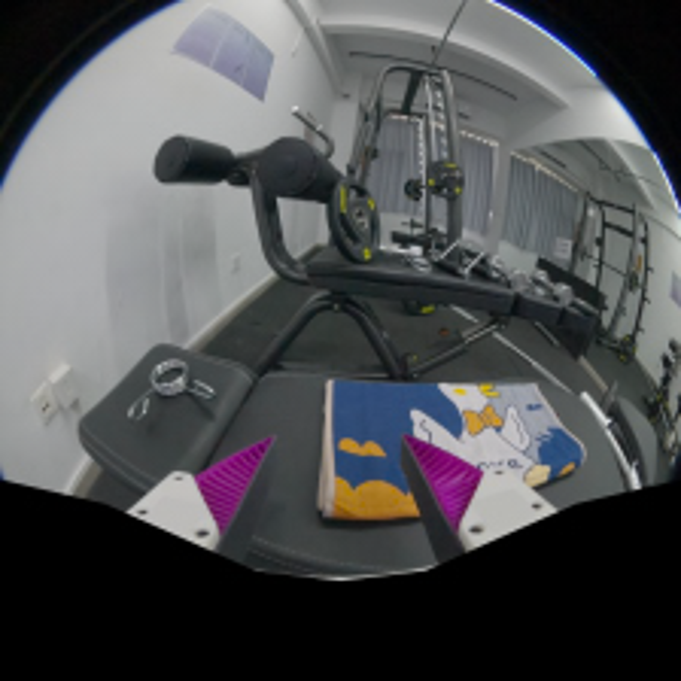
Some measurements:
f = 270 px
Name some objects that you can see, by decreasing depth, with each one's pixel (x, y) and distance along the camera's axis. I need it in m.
- gray curtain: [399, 159]; 3.598 m
- gray curtain: [542, 208]; 3.559 m
- gray curtain: [478, 159]; 3.417 m
- black weight plate: [411, 190]; 2.974 m
- black weight plate: [414, 308]; 1.990 m
- black weight plate: [445, 177]; 1.626 m
- black weight bench: [338, 281]; 0.708 m
- black weight plate: [354, 226]; 0.685 m
- metal spring collar: [183, 384]; 0.324 m
- blue cartoon towel: [512, 427]; 0.296 m
- black weight bench: [190, 436]; 0.262 m

